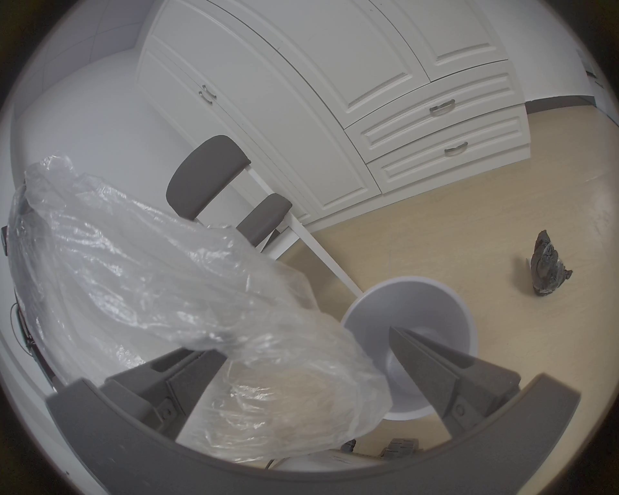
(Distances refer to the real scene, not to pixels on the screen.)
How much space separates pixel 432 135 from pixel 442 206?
29.4 cm

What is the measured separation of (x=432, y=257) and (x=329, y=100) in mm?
708

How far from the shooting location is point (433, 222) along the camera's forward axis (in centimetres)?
57.1

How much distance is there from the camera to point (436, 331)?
31.2 cm

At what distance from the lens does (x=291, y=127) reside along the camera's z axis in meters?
0.663

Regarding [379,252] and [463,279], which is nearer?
[463,279]

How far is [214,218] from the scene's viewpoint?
43.01 inches

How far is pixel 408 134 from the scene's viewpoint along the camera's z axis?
532 millimetres

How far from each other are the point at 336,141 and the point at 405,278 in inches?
25.72

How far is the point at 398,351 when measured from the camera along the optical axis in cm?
7.8

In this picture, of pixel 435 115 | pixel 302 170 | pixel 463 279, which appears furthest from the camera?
pixel 302 170

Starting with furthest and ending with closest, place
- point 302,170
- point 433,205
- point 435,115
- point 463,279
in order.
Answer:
1. point 302,170
2. point 433,205
3. point 435,115
4. point 463,279

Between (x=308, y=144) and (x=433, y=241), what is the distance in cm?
67.4

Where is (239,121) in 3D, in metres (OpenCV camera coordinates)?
(-0.355, -0.642, 0.683)

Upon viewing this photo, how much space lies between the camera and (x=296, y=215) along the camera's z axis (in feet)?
3.588

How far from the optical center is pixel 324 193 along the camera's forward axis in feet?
2.951

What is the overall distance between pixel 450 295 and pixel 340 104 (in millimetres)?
725

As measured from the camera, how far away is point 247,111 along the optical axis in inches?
25.09

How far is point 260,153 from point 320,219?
1.733ft

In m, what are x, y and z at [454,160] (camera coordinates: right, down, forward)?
(0.621, -0.374, 0.526)

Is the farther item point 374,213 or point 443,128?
point 374,213

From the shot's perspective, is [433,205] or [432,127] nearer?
[432,127]

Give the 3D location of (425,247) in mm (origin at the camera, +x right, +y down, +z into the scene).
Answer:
(422, -4, 535)
